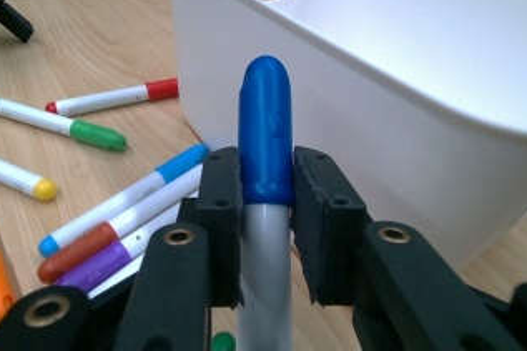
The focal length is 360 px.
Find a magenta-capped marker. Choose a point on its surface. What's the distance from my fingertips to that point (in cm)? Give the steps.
Where the fingertips would meet: pixel (263, 173), depth ≈ 11.2 cm
Magenta-capped marker: pixel (112, 258), depth ≈ 21.1 cm
Forward = object depth − fingertip depth = 21.1 − 11.2 = 9.9 cm
Right of the fingertips ≈ -8.1 cm
Down from the fingertips ≈ 5.6 cm
Total distance = √(forward² + right² + down²) = √(9.9² + (-8.1)² + 5.6²) = 14.0 cm
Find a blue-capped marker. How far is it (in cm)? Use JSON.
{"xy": [193, 155], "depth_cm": 27.7}
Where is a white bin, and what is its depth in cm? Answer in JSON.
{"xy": [428, 42], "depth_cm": 28.3}
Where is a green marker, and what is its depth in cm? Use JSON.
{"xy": [90, 133], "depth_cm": 29.0}
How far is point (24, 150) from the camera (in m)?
0.291
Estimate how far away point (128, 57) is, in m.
0.409
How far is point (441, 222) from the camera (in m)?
0.135
